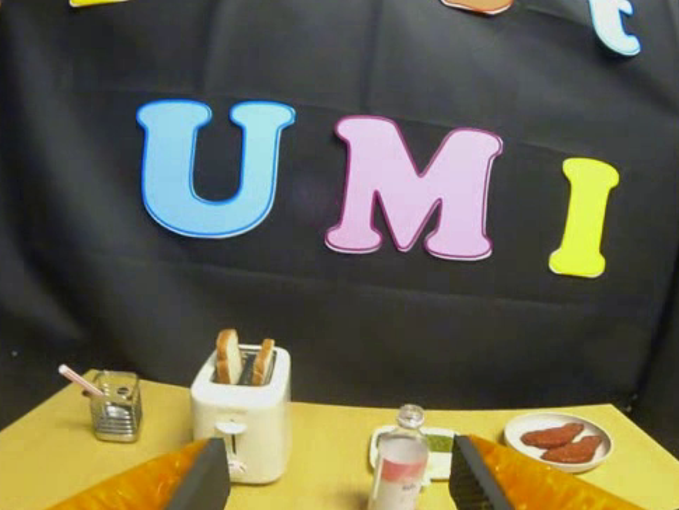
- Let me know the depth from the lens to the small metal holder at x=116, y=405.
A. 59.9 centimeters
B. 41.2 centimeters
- A.
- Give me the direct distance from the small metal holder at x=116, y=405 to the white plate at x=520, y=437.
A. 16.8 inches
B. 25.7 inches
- B.
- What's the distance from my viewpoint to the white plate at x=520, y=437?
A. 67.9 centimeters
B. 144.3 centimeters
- A.
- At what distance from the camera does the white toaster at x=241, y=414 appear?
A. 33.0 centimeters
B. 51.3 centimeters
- B.
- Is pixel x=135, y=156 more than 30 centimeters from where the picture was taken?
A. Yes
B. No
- A.
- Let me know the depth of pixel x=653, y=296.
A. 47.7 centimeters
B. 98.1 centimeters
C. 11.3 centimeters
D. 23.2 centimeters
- B.
